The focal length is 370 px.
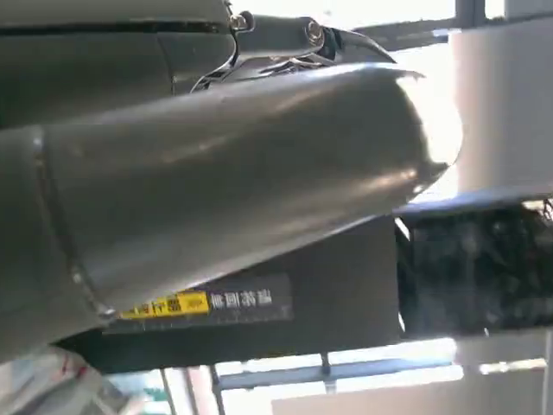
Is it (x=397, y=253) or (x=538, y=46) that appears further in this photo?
(x=538, y=46)

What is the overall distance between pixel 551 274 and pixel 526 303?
1.38 inches

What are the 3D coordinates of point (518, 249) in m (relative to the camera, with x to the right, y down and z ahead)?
(0.222, 0.039, 0.327)

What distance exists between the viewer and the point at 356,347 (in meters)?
0.35

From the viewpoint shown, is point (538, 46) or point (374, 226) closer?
point (374, 226)

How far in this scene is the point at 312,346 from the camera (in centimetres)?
34.6

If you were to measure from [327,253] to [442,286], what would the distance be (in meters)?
0.11

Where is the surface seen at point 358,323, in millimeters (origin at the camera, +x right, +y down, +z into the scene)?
(76, 109, 341)

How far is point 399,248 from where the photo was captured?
32.9 centimetres

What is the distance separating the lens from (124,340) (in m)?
0.35

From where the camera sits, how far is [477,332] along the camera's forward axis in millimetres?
342

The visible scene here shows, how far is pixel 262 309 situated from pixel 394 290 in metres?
0.12

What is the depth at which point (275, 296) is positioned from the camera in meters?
0.34

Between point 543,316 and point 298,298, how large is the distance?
0.24 m

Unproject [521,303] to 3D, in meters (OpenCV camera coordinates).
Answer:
(0.232, 0.091, 0.336)

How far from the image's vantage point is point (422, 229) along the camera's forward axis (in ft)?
1.07

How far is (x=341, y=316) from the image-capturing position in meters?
0.34

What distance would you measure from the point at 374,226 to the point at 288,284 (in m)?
0.09

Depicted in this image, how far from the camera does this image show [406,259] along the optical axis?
331 mm

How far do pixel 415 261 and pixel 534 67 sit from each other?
1782 mm
